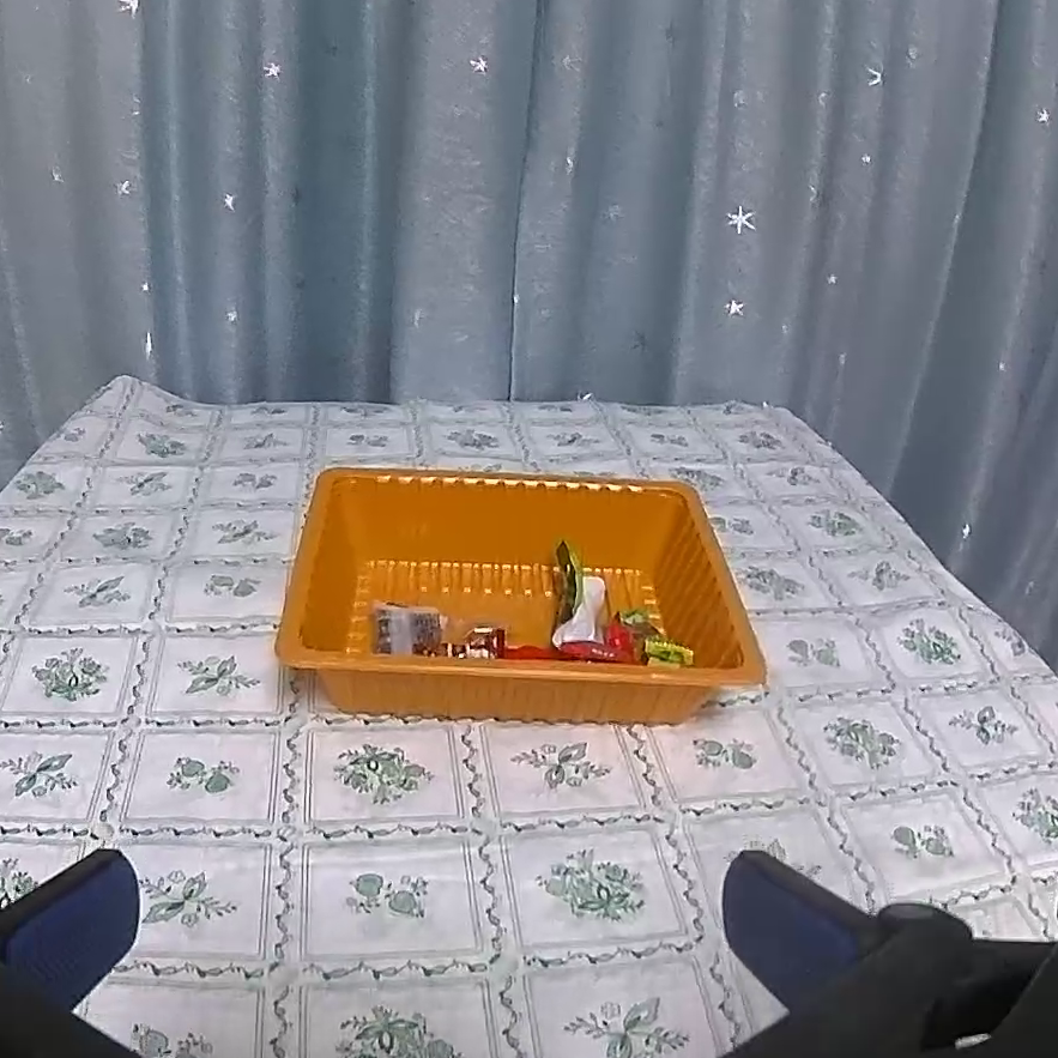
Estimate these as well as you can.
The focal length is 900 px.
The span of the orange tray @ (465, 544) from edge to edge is 27.5cm.
